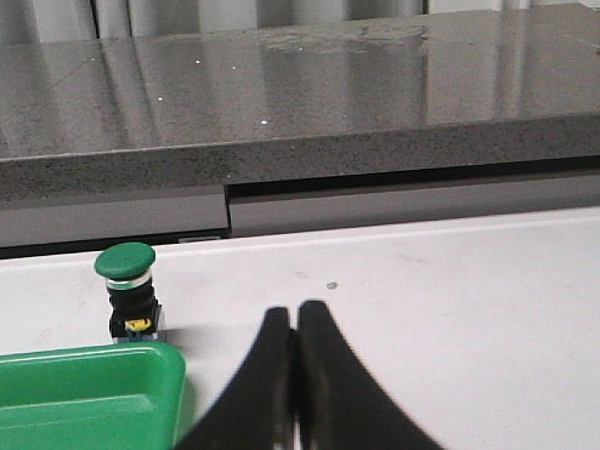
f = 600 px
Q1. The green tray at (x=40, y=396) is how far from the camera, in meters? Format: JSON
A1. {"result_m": 0.384}

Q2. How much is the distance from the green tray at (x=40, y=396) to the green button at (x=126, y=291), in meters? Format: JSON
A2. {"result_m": 0.083}

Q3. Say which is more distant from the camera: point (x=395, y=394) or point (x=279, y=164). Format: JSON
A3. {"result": "point (x=279, y=164)"}

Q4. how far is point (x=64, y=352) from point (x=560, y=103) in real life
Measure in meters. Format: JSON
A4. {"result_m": 0.468}

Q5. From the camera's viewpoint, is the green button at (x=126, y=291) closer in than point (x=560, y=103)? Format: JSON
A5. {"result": true}

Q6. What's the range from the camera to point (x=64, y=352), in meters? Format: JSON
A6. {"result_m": 0.385}

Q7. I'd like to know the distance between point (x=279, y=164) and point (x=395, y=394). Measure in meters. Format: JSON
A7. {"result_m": 0.227}

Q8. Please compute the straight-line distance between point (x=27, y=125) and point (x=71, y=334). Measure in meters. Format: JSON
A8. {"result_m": 0.258}

